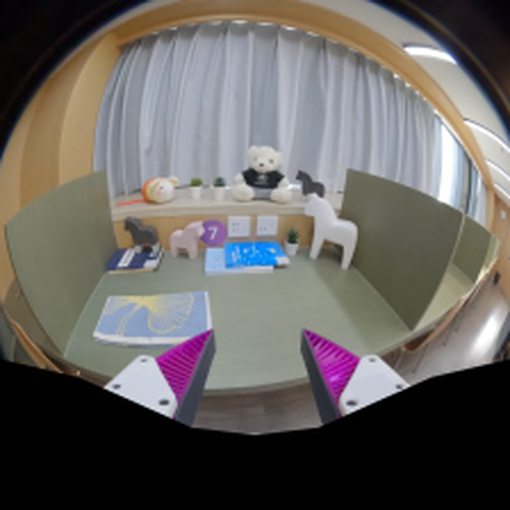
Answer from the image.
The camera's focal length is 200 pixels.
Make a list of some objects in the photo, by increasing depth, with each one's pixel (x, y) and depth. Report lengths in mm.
1. blue book: [162, 317], 481 mm
2. dark blue book: [124, 260], 672 mm
3. black horse figurine: [142, 235], 690 mm
4. orange and white plush toy: [158, 190], 727 mm
5. pink horse figurine: [187, 237], 730 mm
6. white horse figurine: [326, 224], 740 mm
7. blue book: [215, 258], 763 mm
8. blue book: [258, 253], 785 mm
9. white teddy bear: [262, 178], 808 mm
10. purple round sign: [215, 231], 809 mm
11. small potted plant: [219, 185], 811 mm
12. white wall socket: [237, 226], 813 mm
13. small potted plant: [194, 185], 829 mm
14. small potted plant: [292, 240], 830 mm
15. white wall socket: [267, 226], 835 mm
16. black horse figurine: [310, 185], 847 mm

